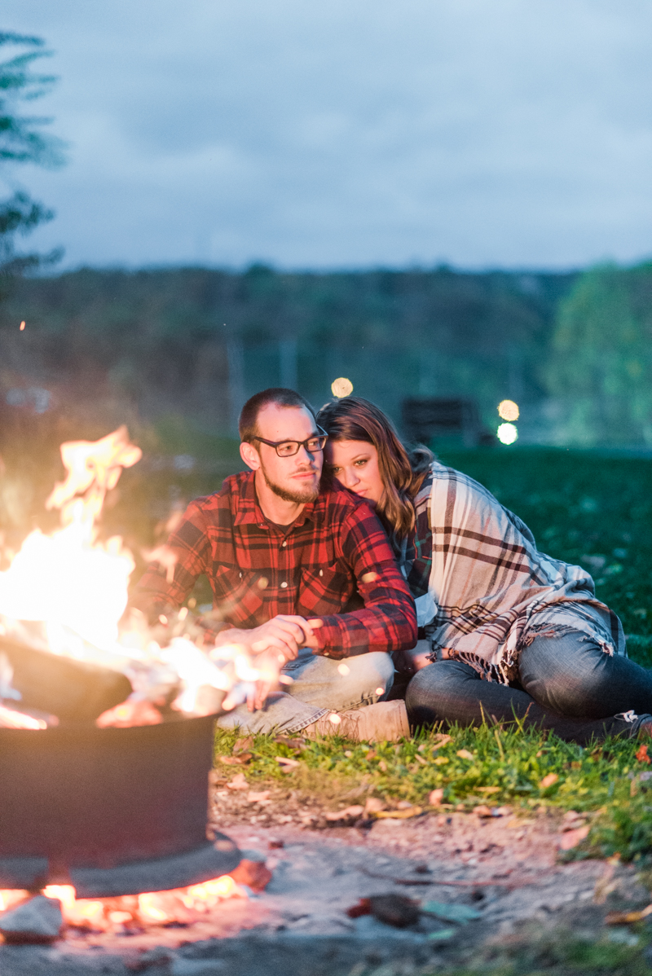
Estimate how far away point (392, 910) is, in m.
3.02
